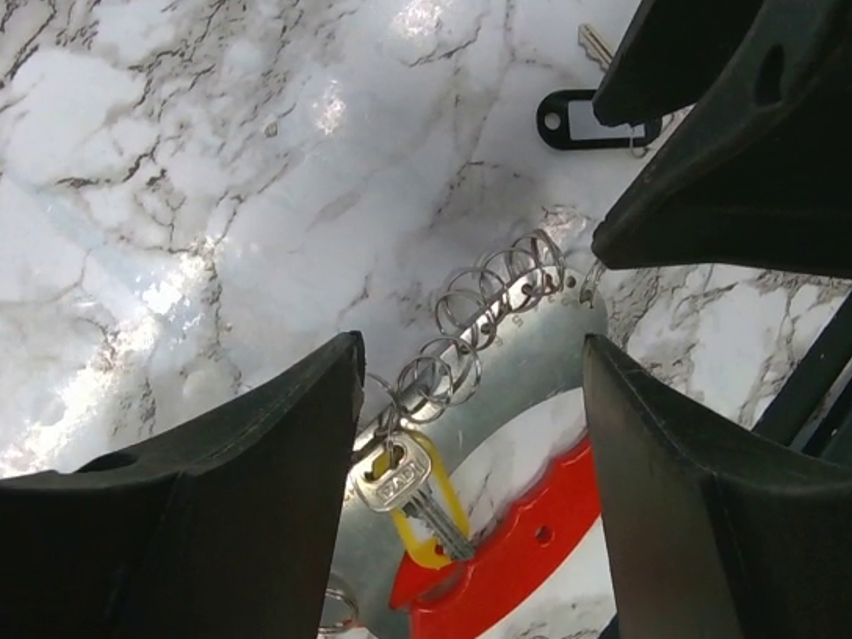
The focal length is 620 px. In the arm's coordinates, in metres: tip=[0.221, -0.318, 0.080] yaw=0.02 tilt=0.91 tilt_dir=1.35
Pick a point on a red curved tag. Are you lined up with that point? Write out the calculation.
Red curved tag: pixel (456, 600)
Going straight down, the gripper lands at: (424, 324)
Gap right in the picture ≈ 0.009 m
Gap up in the picture ≈ -0.094 m
Picture right, in the arm's axes = (cos(yaw), sin(yaw)) = (cos(0.02), sin(0.02)) = (1.000, 0.020)
Picture up, in the arm's axes = (-sin(yaw), cos(yaw)) = (-0.020, 1.000)
Move = gap right × picture right + gap up × picture up = 0.009 × (1.000, 0.020) + (-0.094) × (-0.020, 1.000) = (0.011, -0.094) m
New position = tip + move = (0.221, -0.318) + (0.011, -0.094) = (0.232, -0.412) m
Length of the move = √(0.011² + (-0.094)²) = 0.095 m
Lined up (within 0.02 m)? 0.095 ≥ 0.02, so no
